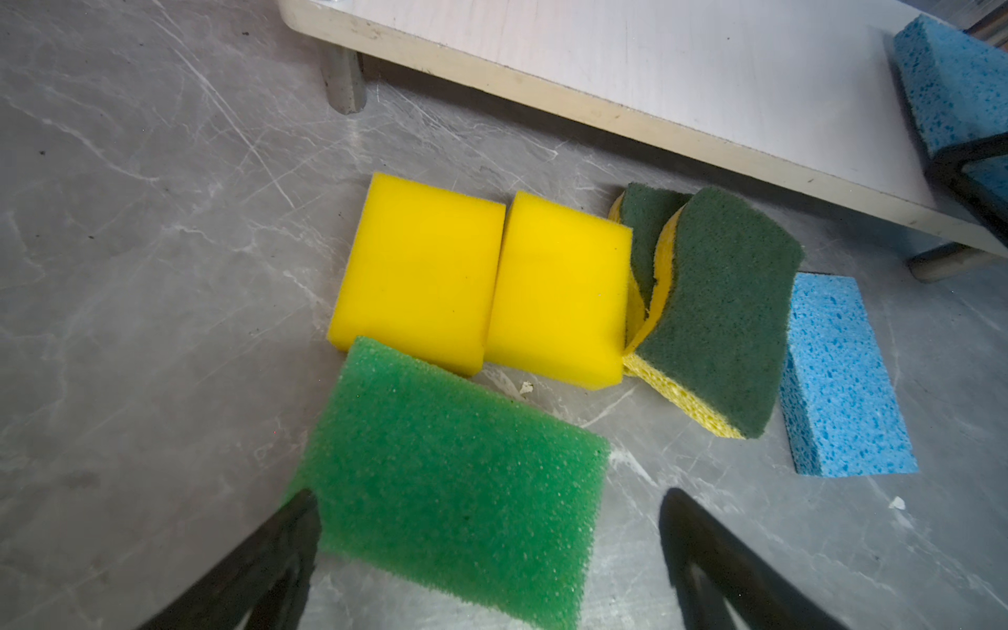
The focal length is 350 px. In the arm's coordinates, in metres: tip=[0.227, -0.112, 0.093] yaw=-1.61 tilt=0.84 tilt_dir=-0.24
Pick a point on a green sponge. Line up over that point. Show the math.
Green sponge: pixel (457, 484)
Where the gripper would land: (463, 494)
Gap right in the image ≈ -0.002 m
Gap up in the image ≈ 0.004 m
Image right, in the arm's axes = (cos(yaw), sin(yaw)) = (cos(-1.61), sin(-1.61)) = (-0.039, -0.999)
Image up, in the arm's axes = (-sin(yaw), cos(yaw)) = (0.999, -0.039)
Move = gap right × image right + gap up × image up = -0.002 × (-0.039, -0.999) + 0.004 × (0.999, -0.039) = (0.004, 0.002) m
Goal = tip + move = (0.227, -0.112) + (0.004, 0.002) = (0.231, -0.110) m
Length of the move = √(0.004² + 0.002²) = 0.004 m
Lined up to begin with (within 0.02 m)? 0.004 < 0.02, so yes
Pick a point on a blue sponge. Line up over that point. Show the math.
Blue sponge: pixel (848, 438)
Where the gripper would land: (463, 494)
Gap right in the image ≈ 0.236 m
Gap up in the image ≈ 0.019 m
Image right, in the arm's axes = (cos(yaw), sin(yaw)) = (cos(-1.61), sin(-1.61)) = (-0.039, -0.999)
Image up, in the arm's axes = (-sin(yaw), cos(yaw)) = (0.999, -0.039)
Move = gap right × image right + gap up × image up = 0.236 × (-0.039, -0.999) + 0.019 × (0.999, -0.039) = (0.010, -0.237) m
Goal = tip + move = (0.227, -0.112) + (0.010, -0.237) = (0.237, -0.349) m
Length of the move = √(0.010² + (-0.237)²) = 0.237 m
Lined up to begin with (within 0.02 m)? 0.237 ≥ 0.02, so no
